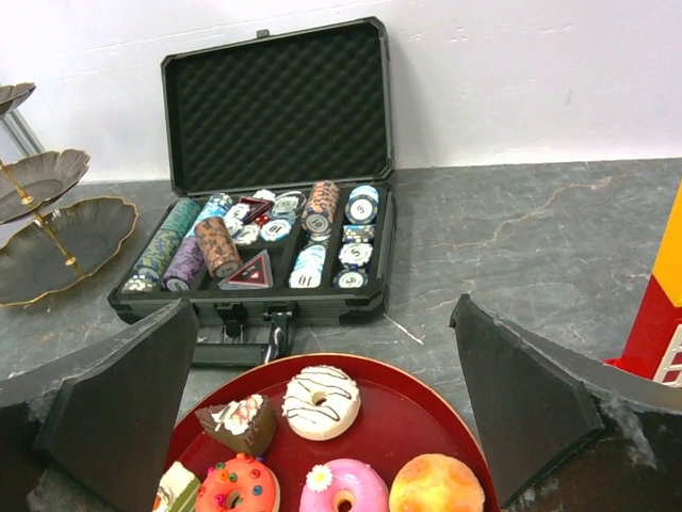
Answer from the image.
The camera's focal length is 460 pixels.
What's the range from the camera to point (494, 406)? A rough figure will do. Roughly 11 cm.
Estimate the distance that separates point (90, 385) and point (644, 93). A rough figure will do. Close to 72 cm.
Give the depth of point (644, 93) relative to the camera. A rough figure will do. The depth is 60 cm.
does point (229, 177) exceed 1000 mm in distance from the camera No.
